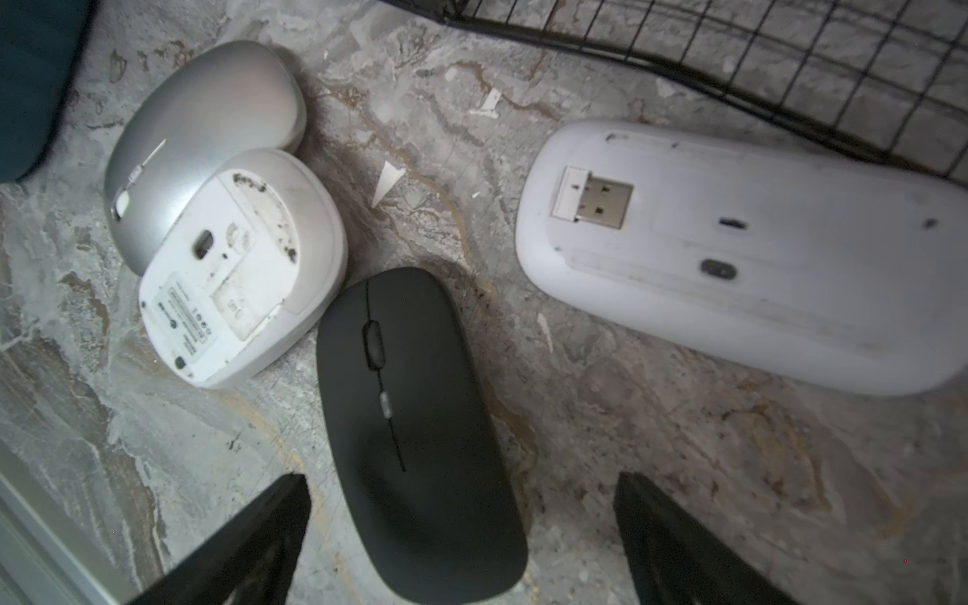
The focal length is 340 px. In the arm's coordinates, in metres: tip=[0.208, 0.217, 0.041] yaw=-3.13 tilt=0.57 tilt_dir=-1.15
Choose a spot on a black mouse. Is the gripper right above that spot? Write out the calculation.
Black mouse: at (421, 473)
Where the gripper would land: (478, 471)
Error right in the image: about -0.019 m
Error up in the image: about -0.002 m
Image right, in the arm's axes = (cos(yaw), sin(yaw)) = (cos(-3.13), sin(-3.13)) = (-1.000, -0.012)
Image up, in the arm's axes = (-sin(yaw), cos(yaw)) = (0.012, -1.000)
Move = error right * image right + error up * image up = -0.019 * (-1.000, -0.012) + (-0.002) * (0.012, -1.000) = (0.019, 0.002) m
Target = tip + move = (0.208, 0.217) + (0.019, 0.002) = (0.227, 0.219) m
Distance to move = sqrt(0.019^2 + 0.002^2) = 0.019 m
Lined up (within 0.02 m)? 0.019 < 0.02, so yes
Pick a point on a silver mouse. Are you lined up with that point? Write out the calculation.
Silver mouse: at (227, 108)
Where the gripper would land: (478, 471)
Error right in the image: about -0.102 m
Error up in the image: about 0.122 m
Image right, in the arm's axes = (cos(yaw), sin(yaw)) = (cos(-3.13), sin(-3.13)) = (-1.000, -0.012)
Image up, in the arm's axes = (-sin(yaw), cos(yaw)) = (0.012, -1.000)
Move = error right * image right + error up * image up = -0.102 * (-1.000, -0.012) + 0.122 * (0.012, -1.000) = (0.103, -0.121) m
Target = tip + move = (0.208, 0.217) + (0.103, -0.121) = (0.311, 0.096) m
Distance to move = sqrt(0.103^2 + (-0.121)^2) = 0.159 m
Lined up (within 0.02 m)? 0.159 >= 0.02, so no
